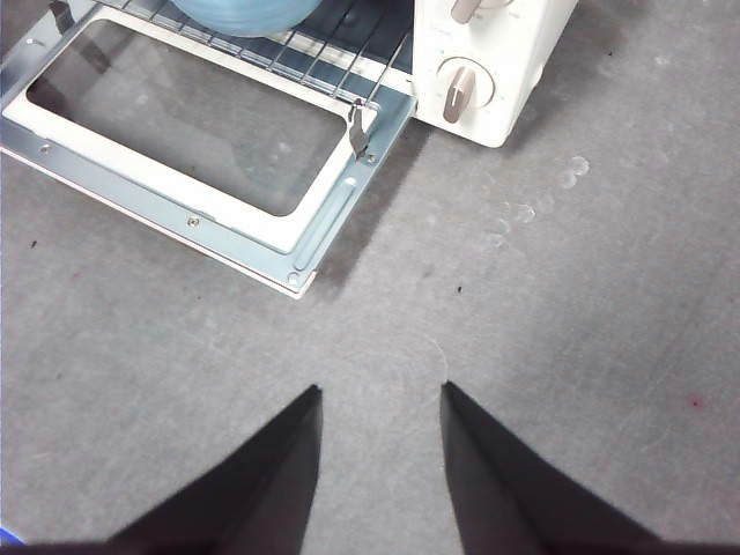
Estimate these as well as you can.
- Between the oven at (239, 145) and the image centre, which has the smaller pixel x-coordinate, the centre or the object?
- the object
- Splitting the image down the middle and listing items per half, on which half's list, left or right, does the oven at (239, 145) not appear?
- right
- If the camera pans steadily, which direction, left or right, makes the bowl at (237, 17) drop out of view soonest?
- right
